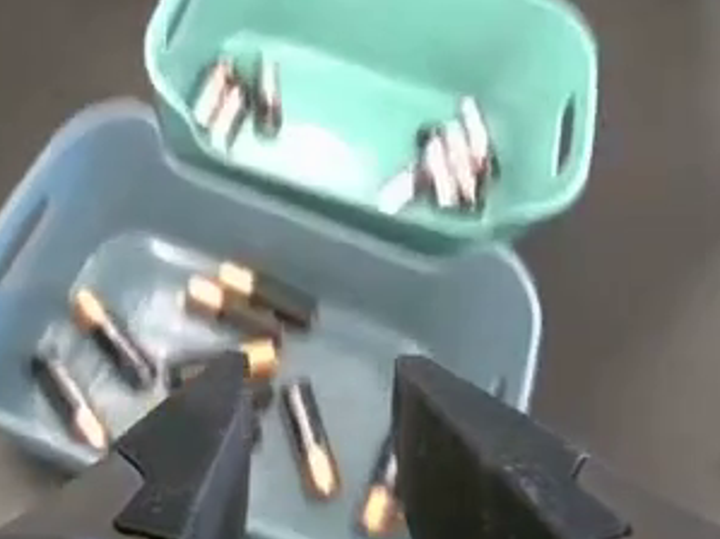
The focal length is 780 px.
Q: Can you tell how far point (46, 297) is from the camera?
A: Point (46, 297) sits about 320 mm away.
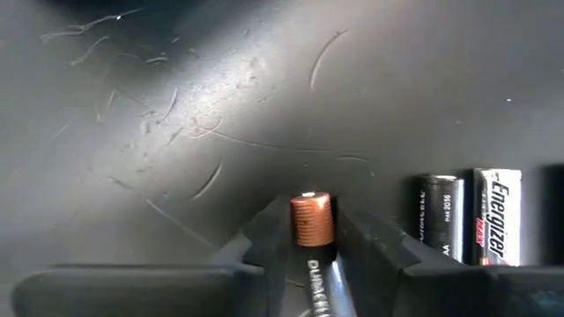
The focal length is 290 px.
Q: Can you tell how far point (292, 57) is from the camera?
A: Point (292, 57) sits about 94 mm away.
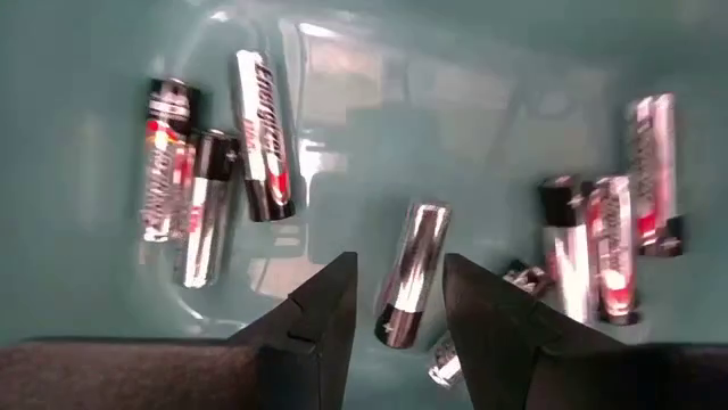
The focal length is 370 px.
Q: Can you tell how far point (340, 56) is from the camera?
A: Point (340, 56) sits about 108 mm away.
